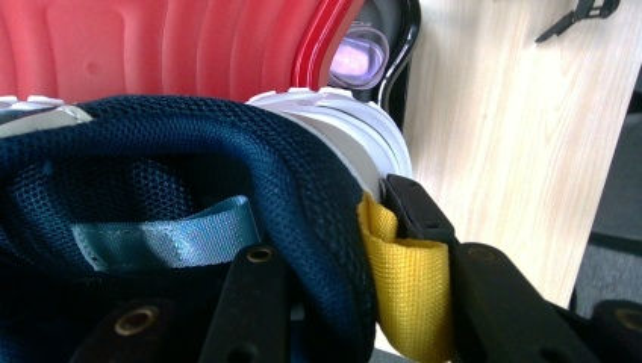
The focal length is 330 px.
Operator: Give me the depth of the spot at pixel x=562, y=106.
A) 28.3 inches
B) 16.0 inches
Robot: B
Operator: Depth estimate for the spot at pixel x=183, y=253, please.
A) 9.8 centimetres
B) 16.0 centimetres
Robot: A
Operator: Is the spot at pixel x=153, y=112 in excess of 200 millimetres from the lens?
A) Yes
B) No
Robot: B
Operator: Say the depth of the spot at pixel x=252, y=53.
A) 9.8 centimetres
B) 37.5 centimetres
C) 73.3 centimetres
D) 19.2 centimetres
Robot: D
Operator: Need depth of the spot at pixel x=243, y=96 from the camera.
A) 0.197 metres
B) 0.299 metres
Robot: A
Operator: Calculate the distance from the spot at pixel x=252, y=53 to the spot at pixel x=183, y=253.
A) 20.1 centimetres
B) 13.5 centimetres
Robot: B
